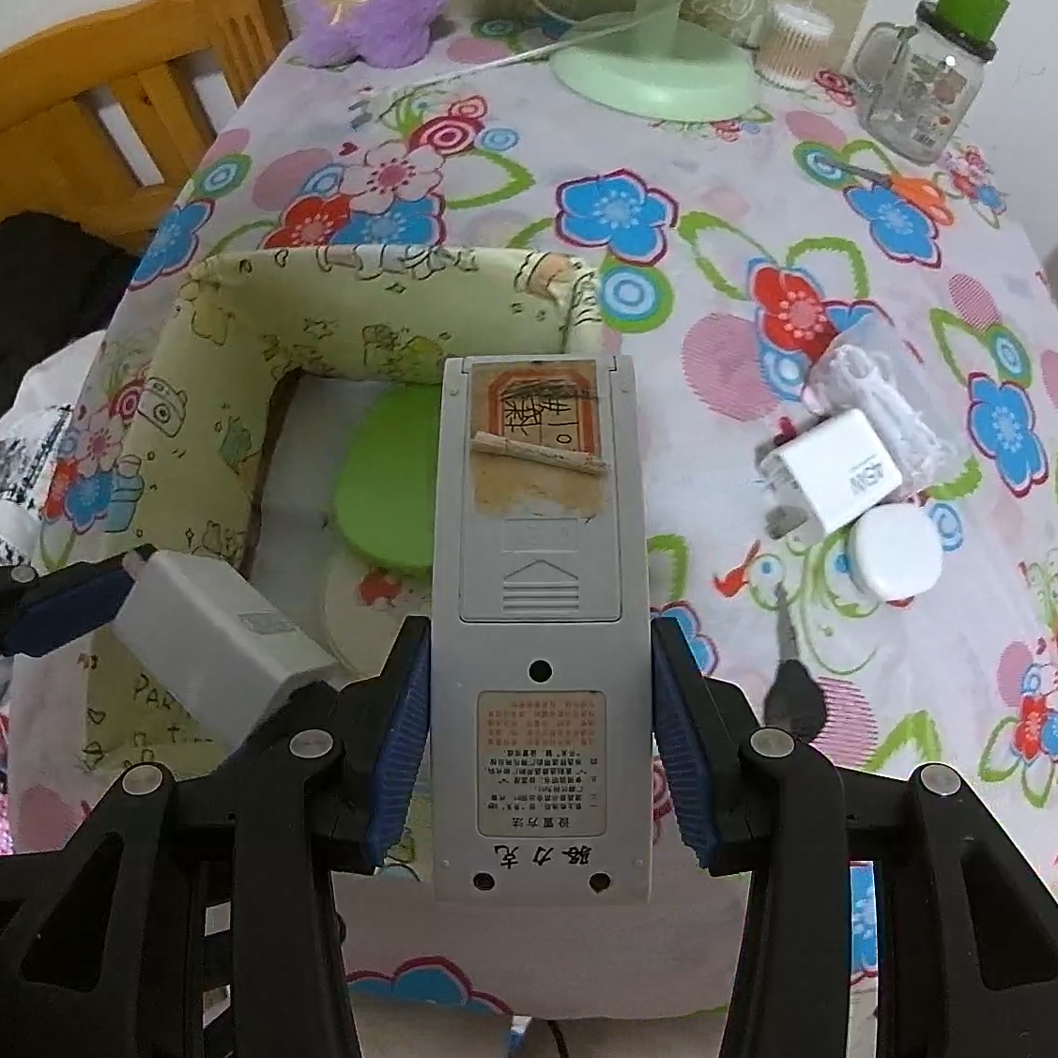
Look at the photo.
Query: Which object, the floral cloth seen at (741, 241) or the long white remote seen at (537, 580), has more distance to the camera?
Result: the floral cloth
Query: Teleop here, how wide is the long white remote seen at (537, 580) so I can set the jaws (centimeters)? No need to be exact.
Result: 4 centimeters
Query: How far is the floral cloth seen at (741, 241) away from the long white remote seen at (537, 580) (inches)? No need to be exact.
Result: 12 inches
